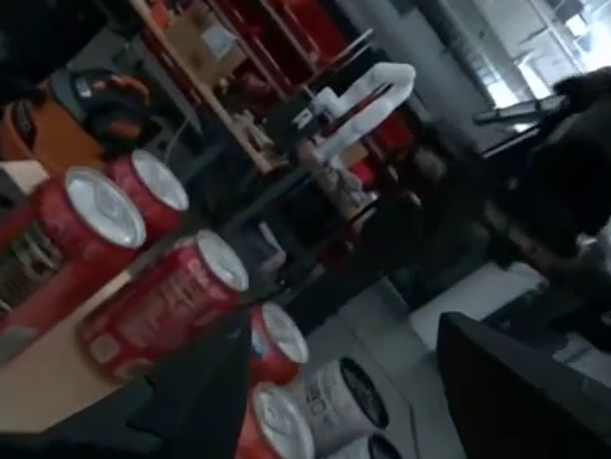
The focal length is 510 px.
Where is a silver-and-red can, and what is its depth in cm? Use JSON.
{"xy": [165, 307], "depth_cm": 34.8}
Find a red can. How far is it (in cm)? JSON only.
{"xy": [34, 268], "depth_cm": 25.4}
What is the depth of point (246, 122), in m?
2.787
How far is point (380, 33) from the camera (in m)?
4.229
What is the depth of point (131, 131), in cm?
207.8
